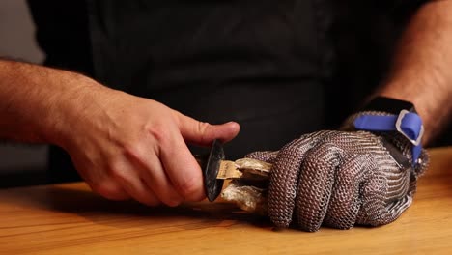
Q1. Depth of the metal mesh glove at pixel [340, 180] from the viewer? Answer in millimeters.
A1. It's about 973 millimeters away.

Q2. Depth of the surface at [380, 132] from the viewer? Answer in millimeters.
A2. It's about 1095 millimeters away.

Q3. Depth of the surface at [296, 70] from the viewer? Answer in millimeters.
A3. It's about 1340 millimeters away.

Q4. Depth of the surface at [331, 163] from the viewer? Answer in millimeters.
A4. It's about 975 millimeters away.

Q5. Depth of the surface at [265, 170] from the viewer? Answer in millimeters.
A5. It's about 993 millimeters away.

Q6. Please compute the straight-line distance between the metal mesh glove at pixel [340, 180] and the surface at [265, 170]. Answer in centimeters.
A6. My estimate is 6.3 centimeters.

